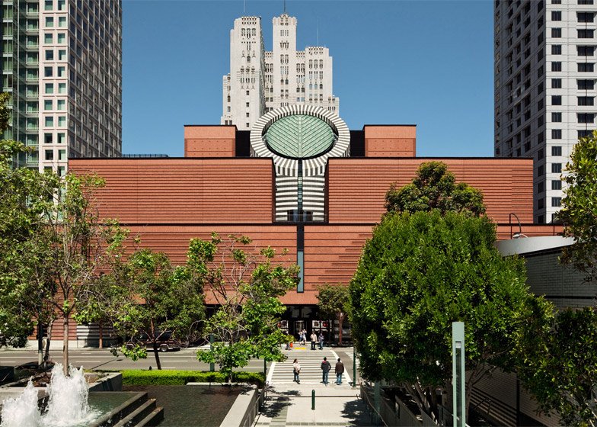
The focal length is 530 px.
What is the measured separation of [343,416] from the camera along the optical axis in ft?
83.7

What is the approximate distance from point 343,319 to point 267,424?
3113 cm

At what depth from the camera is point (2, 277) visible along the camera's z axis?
22.8 metres

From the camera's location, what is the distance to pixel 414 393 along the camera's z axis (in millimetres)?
22578

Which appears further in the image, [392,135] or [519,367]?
[392,135]

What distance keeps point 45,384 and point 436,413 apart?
18110 millimetres

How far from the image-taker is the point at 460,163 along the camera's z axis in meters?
59.6

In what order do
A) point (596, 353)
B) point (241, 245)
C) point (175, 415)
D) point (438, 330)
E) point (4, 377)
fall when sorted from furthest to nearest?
1. point (241, 245)
2. point (4, 377)
3. point (175, 415)
4. point (438, 330)
5. point (596, 353)

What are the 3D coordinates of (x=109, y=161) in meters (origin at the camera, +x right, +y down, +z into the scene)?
(-21.51, -5.93, 60.19)

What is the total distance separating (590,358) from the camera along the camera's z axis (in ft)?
37.7

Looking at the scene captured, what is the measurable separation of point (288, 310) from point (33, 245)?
114 ft

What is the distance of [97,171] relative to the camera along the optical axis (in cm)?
6019

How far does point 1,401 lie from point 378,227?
17623 mm

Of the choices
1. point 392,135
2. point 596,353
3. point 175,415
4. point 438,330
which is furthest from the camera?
point 392,135

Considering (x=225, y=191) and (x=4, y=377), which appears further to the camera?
(x=225, y=191)

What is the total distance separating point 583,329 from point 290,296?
145 ft

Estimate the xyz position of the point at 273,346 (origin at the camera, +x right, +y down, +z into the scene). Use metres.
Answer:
(-1.20, 6.45, 25.70)

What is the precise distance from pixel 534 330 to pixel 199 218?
49.8 meters

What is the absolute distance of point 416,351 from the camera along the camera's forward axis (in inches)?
733

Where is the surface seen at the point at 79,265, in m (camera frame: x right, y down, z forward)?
(-10.35, 2.47, 25.03)

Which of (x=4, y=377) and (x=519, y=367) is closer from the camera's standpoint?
(x=519, y=367)

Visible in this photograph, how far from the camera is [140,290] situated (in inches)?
1300

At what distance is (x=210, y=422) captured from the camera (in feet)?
68.5
